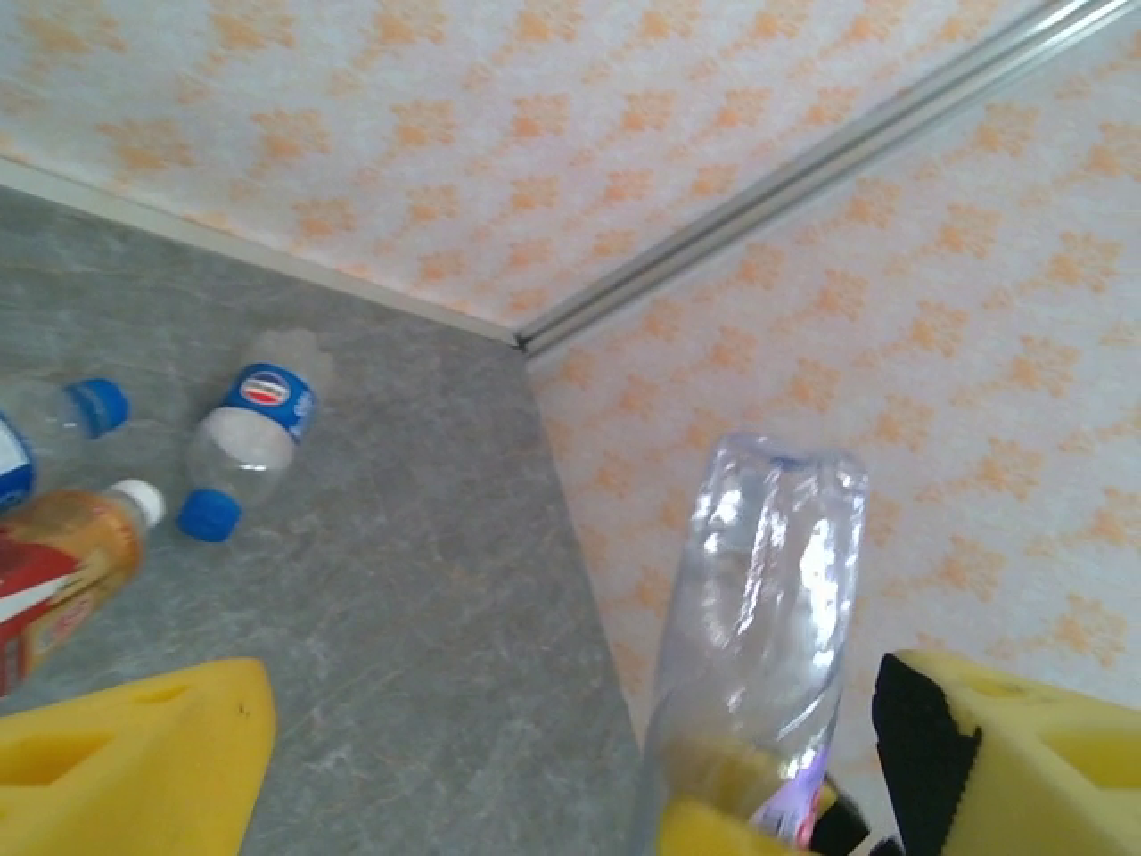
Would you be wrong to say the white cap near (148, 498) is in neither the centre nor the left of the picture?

yes

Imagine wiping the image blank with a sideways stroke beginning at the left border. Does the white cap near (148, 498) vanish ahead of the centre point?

yes

